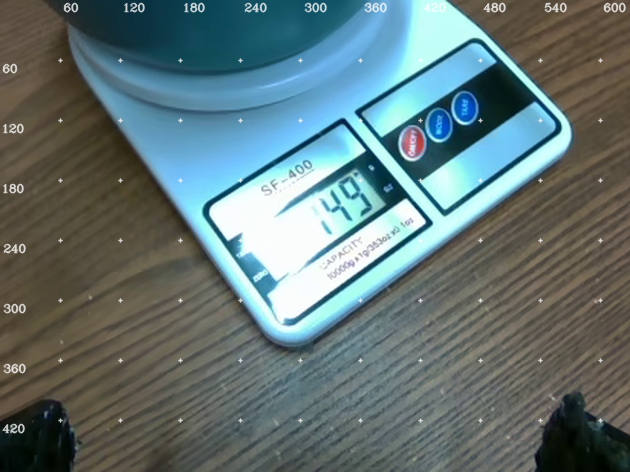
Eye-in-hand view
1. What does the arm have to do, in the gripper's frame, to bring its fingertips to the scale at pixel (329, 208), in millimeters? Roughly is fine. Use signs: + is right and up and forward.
(6, 6, 104)
